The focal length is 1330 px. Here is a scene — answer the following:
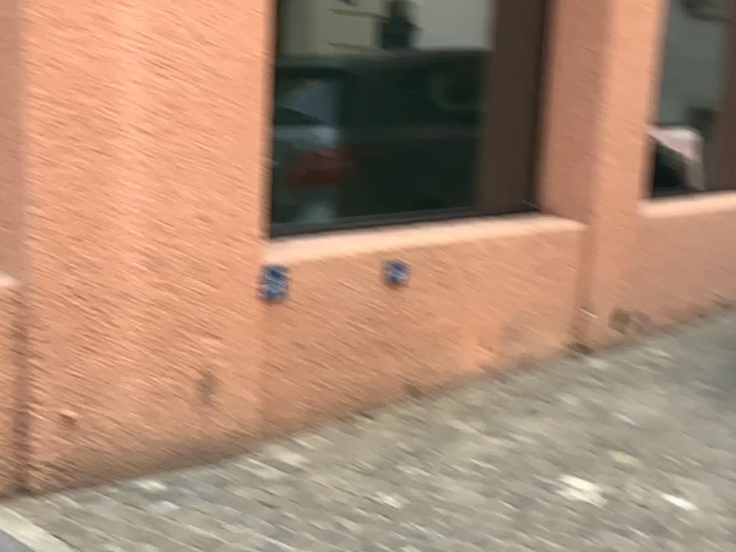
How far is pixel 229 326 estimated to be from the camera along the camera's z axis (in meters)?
4.22

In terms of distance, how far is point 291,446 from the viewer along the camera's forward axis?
14.9ft

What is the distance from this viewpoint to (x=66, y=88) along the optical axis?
3720 millimetres

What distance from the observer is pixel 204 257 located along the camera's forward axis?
13.4 ft

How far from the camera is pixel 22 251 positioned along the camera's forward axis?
3.81 meters

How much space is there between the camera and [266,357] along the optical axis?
4.39 metres

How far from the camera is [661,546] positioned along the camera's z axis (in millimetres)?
4017

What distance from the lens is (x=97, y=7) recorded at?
3722 mm

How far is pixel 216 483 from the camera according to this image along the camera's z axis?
13.4ft
